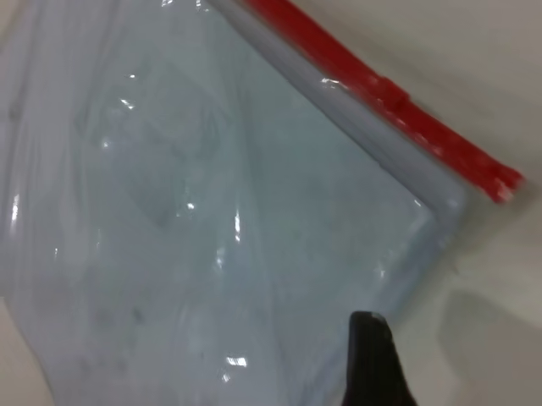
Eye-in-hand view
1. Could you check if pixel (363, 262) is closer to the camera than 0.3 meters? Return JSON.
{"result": true}
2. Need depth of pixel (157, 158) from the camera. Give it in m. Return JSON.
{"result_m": 0.257}
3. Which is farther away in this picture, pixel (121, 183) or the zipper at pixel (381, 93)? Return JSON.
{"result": "pixel (121, 183)"}
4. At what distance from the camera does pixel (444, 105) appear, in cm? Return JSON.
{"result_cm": 18.4}
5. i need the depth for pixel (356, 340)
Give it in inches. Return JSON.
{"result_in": 4.2}
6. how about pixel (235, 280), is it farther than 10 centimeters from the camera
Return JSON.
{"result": true}
